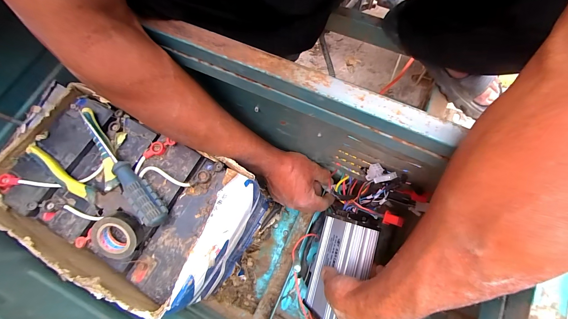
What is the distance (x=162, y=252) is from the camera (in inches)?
11.83

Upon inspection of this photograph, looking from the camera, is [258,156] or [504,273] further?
[258,156]

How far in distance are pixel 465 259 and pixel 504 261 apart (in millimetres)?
19

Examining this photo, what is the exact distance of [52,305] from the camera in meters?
0.261

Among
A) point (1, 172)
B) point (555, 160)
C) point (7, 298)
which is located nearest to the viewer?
point (555, 160)

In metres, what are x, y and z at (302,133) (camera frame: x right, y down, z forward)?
(0.025, -0.035, 0.333)

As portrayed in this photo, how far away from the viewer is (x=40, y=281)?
0.287m

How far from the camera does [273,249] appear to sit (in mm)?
466

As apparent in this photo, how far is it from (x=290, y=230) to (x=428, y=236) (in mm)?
327

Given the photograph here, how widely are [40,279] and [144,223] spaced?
0.139 m

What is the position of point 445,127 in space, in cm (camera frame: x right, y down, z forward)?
(12.0, -2.4, 18.2)

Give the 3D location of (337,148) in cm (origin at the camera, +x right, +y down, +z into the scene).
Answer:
(7.1, -1.5, 32.6)

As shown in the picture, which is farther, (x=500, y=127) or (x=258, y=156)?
(x=258, y=156)

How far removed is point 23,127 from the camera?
333mm

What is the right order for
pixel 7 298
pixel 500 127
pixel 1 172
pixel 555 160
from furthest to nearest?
pixel 1 172, pixel 7 298, pixel 500 127, pixel 555 160

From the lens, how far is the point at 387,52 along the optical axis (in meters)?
0.893

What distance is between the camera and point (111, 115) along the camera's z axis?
14.15 inches

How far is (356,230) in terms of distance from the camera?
0.338 m

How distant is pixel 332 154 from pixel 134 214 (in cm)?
26.6

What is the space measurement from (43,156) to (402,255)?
43.8 centimetres

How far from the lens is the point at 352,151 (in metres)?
0.310

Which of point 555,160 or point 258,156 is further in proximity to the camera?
point 258,156

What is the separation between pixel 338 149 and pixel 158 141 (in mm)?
247
